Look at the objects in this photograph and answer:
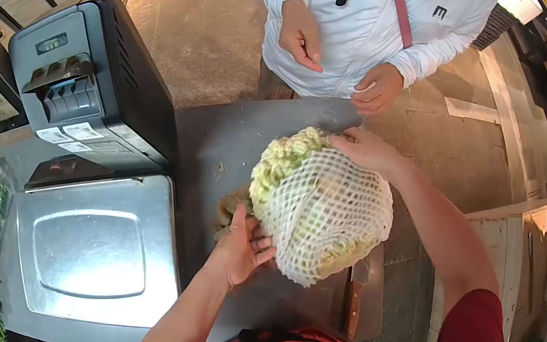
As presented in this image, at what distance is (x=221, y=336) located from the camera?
1.465 feet

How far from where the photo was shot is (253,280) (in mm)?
488

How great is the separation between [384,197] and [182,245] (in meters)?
0.386

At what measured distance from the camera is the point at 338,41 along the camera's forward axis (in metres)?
0.463

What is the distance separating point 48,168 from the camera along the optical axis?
0.405 meters

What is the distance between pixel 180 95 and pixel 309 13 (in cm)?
104.8

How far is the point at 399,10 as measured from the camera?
360mm

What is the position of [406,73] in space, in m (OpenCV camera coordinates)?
(0.278, -0.201, 0.475)

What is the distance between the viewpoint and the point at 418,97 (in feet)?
4.977

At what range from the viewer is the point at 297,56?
0.390 metres

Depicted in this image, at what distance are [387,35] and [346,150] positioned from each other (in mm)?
248

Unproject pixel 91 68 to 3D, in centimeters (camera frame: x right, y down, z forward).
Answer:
(-14.6, -8.9, 17.0)

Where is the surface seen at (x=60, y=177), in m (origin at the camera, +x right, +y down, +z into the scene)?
(-0.420, 0.004, 0.408)

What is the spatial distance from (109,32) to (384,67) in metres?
0.478

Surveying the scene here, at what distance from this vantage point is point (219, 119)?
0.540 m

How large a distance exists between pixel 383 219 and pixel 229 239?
0.286 meters

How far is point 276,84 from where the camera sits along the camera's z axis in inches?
31.16
